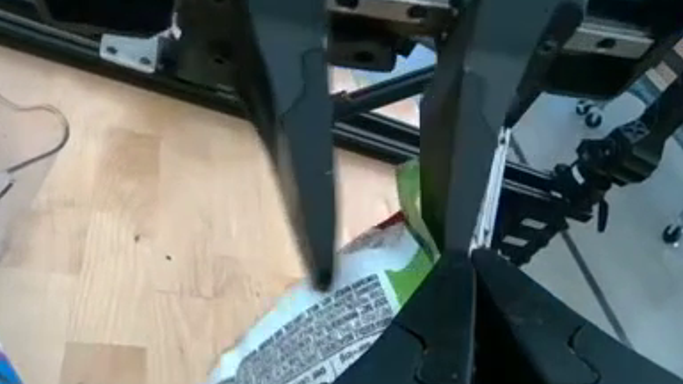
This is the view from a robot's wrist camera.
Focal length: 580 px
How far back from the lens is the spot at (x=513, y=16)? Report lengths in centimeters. Somewhere near 14 cm.
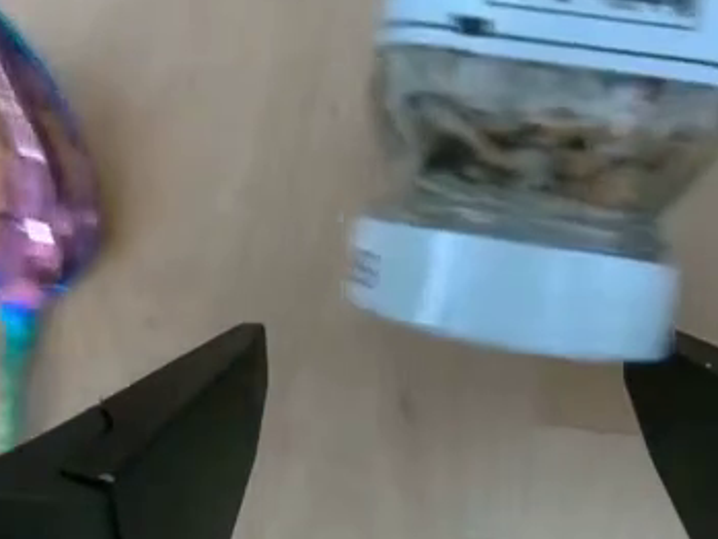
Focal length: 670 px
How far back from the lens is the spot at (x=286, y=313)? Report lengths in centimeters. Somewhere near 12 cm.
